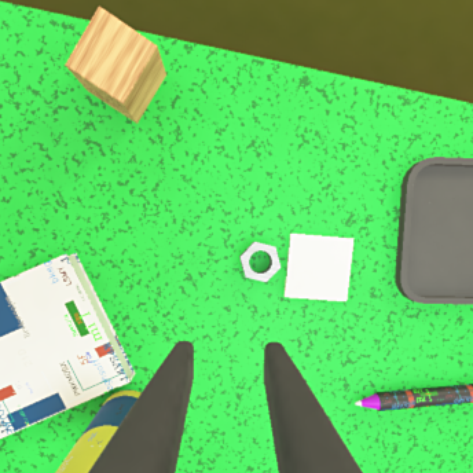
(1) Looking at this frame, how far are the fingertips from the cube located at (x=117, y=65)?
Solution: 9.9 inches.
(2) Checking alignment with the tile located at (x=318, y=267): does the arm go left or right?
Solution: Right.
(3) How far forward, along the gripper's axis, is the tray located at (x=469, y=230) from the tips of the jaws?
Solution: 9.2 inches.
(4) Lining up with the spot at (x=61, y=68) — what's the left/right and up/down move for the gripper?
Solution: Left by 5.6 inches; up by 5.3 inches.
